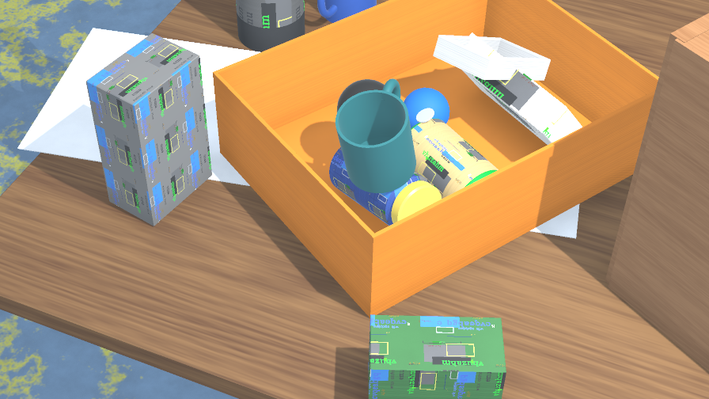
[INFO] range the mug at (376, 127) to the box at (151, 127): 0.23 m
[INFO] estimated 3D distance, the surface at (381, 9) to the coin at (425, 115): 0.16 m
[INFO] camera-to-coin at (425, 115) distance: 1.24 m
[INFO] real distance the surface at (479, 64) to the surface at (269, 146): 0.25 m
[INFO] relative depth the surface at (590, 2) wrt the box at (151, 127): 0.39 m
[INFO] the mug at (376, 127) depth from viewpoint: 1.18 m
[INFO] the surface at (348, 195) observed depth: 1.23 m
[INFO] the surface at (479, 64) range from camera: 1.24 m
